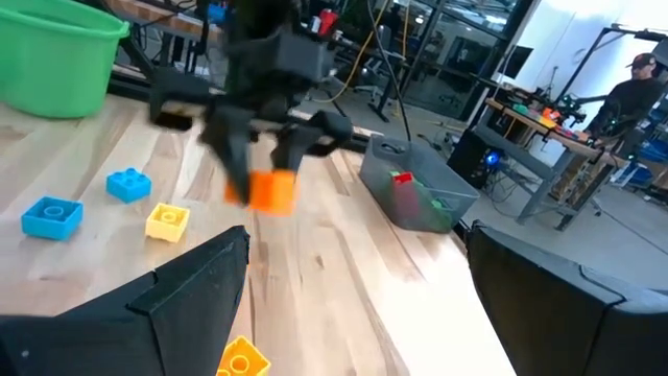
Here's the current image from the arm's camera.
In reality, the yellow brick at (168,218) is 35 mm wide.
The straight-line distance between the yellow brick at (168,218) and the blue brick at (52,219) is 93 mm.
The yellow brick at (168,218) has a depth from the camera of 345 mm.
